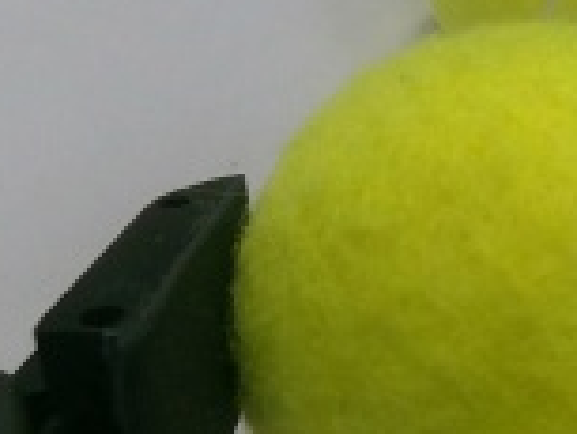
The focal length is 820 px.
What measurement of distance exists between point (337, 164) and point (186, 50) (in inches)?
9.50

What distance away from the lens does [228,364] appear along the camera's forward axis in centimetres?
9.3

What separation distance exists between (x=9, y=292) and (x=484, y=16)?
159mm

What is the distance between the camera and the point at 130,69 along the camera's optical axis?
0.294m

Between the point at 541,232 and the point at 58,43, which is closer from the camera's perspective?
the point at 541,232

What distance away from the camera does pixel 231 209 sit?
0.098 meters

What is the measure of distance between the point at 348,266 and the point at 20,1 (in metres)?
0.280

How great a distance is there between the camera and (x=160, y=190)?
0.263 metres

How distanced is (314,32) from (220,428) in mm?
232

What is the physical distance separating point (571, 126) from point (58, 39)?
26.7 cm

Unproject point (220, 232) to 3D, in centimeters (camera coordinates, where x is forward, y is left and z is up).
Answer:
(9.4, 0.7, -0.2)

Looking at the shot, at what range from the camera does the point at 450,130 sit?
2.41 inches

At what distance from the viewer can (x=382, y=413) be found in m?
0.061

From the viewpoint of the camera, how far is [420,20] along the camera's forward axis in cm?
30.7

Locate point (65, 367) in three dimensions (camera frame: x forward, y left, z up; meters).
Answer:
(0.076, 0.019, -0.013)

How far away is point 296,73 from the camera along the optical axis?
0.292 meters

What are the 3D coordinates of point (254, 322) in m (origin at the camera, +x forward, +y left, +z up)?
(0.076, 0.003, -0.010)

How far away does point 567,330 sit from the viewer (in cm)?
5.5

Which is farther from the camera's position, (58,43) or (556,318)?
(58,43)
